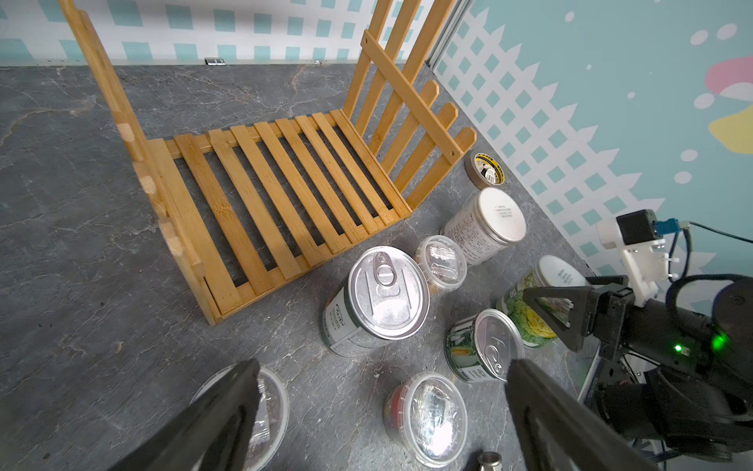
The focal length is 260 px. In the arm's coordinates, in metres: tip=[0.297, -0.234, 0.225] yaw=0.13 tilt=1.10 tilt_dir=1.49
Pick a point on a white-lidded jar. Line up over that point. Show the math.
White-lidded jar: pixel (487, 226)
Spot straight below the gripper: (299, 401)
Error right in the image ≈ 0.202 m
Error up in the image ≈ 0.184 m
Image right, in the arm's axes = (cos(yaw), sin(yaw)) = (cos(0.13), sin(0.13)) = (0.992, 0.130)
Image up, in the arm's axes = (-sin(yaw), cos(yaw)) = (-0.130, 0.992)
Move = error right * image right + error up * image up = 0.202 * (0.992, 0.130) + 0.184 * (-0.130, 0.992) = (0.176, 0.209) m
Target = tip + move = (0.297, -0.234) + (0.176, 0.209) = (0.473, -0.025) m
Length of the move = sqrt(0.176^2 + 0.209^2) = 0.273 m
Already lined up (within 0.02 m)? 0.273 >= 0.02, so no
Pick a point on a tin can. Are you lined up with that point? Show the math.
Tin can: pixel (482, 340)
Spot straight below the gripper: (299, 401)
Error right in the image ≈ 0.197 m
Error up in the image ≈ 0.058 m
Image right, in the arm's axes = (cos(yaw), sin(yaw)) = (cos(0.13), sin(0.13)) = (0.992, 0.130)
Image up, in the arm's axes = (-sin(yaw), cos(yaw)) = (-0.130, 0.992)
Move = error right * image right + error up * image up = 0.197 * (0.992, 0.130) + 0.058 * (-0.130, 0.992) = (0.188, 0.083) m
Target = tip + move = (0.297, -0.234) + (0.188, 0.083) = (0.485, -0.151) m
Length of the move = sqrt(0.188^2 + 0.083^2) = 0.206 m
Lined up (within 0.02 m)? 0.206 >= 0.02, so no
